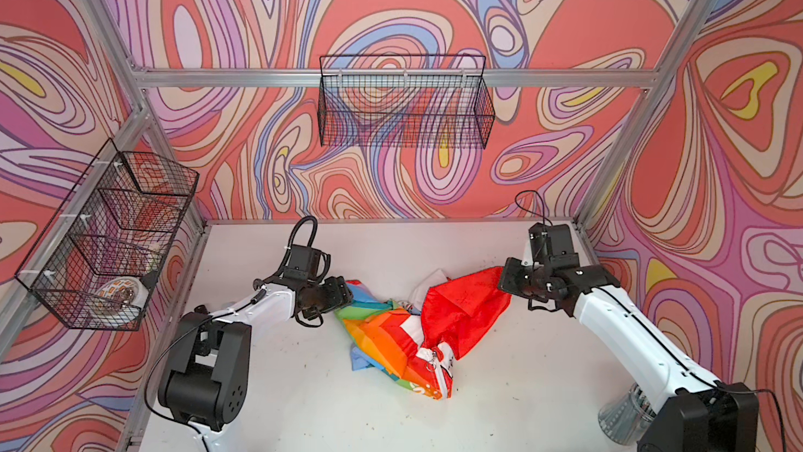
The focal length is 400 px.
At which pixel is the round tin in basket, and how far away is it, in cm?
(122, 297), 71.7 cm
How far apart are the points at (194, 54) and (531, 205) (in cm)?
99.3
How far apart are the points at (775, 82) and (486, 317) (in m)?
0.623
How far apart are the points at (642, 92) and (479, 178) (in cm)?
42.1
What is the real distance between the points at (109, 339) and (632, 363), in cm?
95.9
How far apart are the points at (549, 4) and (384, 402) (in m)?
0.907
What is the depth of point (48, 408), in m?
0.693
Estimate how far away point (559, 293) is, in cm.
60.0
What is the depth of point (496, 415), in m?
0.861
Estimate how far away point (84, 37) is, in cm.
78.2
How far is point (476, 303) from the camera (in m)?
0.861
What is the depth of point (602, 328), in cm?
54.5
